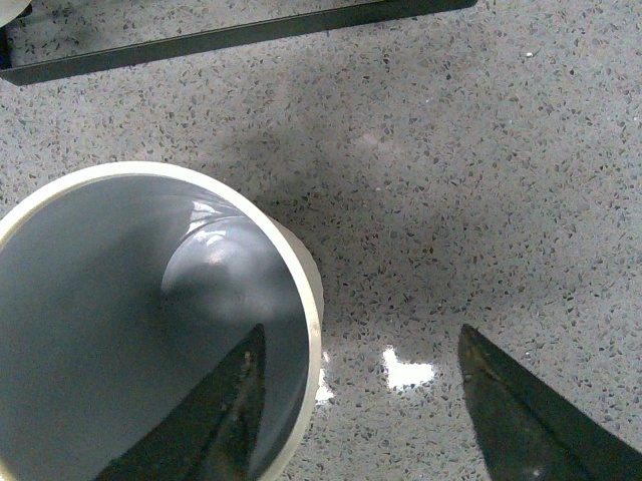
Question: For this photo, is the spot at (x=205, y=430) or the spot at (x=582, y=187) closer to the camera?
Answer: The spot at (x=205, y=430)

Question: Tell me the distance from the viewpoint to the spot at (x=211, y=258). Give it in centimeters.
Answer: 18.2 cm

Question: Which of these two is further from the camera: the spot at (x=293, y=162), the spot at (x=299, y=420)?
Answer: The spot at (x=293, y=162)

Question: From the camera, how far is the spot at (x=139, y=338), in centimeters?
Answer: 15.4 cm

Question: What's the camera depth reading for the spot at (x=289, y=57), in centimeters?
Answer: 18.4 cm

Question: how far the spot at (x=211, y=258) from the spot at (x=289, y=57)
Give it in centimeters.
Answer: 9.9 cm

